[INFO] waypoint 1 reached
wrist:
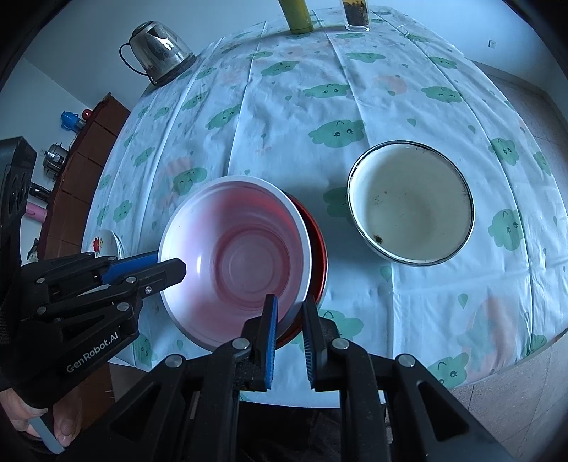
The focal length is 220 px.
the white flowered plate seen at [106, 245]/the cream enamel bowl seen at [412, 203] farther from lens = white flowered plate
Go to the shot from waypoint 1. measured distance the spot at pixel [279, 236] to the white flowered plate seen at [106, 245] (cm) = 30.6
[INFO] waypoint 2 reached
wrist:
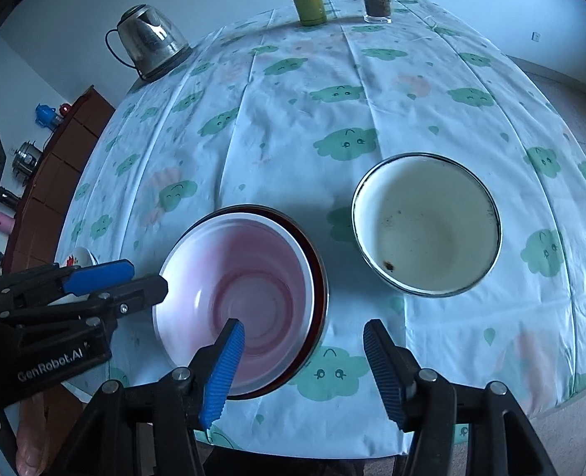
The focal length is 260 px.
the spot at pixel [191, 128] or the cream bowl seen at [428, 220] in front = cream bowl seen at [428, 220]
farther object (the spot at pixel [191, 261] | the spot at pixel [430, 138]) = spot at pixel [430, 138]
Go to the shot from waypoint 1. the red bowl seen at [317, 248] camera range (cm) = 13.4
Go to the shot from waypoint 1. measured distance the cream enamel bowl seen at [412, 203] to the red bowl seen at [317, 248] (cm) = 11.9
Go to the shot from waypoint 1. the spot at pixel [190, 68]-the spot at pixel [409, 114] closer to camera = spot at pixel [409, 114]
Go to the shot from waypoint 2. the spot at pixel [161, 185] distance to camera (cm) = 30.9
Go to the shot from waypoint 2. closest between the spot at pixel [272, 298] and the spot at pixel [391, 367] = spot at pixel [391, 367]
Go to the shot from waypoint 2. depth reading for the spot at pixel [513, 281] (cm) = 14.8
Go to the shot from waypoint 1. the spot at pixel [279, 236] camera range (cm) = 16.2
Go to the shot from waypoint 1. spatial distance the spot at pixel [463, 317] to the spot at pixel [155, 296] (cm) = 34.5
